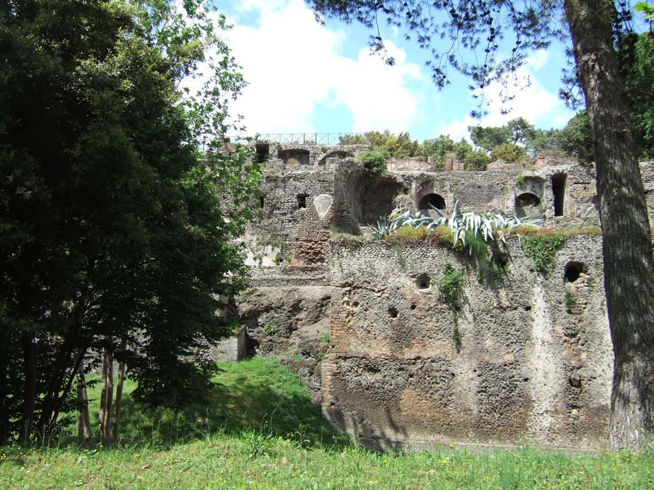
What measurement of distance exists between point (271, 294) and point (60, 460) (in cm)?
1200

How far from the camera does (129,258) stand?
8391mm

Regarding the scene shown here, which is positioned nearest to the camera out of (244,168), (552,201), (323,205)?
(244,168)

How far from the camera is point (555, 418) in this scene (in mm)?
11781

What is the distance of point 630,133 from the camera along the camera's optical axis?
24.9 ft

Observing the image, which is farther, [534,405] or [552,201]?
[552,201]

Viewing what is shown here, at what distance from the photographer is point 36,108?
748 cm

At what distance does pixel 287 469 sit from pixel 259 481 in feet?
1.71

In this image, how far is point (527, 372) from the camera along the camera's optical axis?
12.0 metres

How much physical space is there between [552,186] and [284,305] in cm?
1763

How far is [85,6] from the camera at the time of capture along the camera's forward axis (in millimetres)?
8336

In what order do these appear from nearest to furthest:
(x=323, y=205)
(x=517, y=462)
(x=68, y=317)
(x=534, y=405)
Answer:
(x=517, y=462), (x=68, y=317), (x=534, y=405), (x=323, y=205)

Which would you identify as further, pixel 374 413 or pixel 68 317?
pixel 374 413

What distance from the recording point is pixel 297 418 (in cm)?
1348

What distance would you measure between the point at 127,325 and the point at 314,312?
9002 millimetres

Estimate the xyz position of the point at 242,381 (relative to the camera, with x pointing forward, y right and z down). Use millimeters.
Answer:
(14859, -2252, 3628)

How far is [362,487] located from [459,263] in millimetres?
7587

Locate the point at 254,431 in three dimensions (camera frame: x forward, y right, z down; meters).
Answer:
(8.47, -1.10, 2.83)

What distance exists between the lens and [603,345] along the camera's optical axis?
11852mm

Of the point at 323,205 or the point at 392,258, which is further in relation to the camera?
the point at 323,205

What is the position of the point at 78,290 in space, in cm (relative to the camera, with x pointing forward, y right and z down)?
(861, -383, 70)

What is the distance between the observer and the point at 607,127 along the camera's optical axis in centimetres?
759

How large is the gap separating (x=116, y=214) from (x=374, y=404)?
744 centimetres
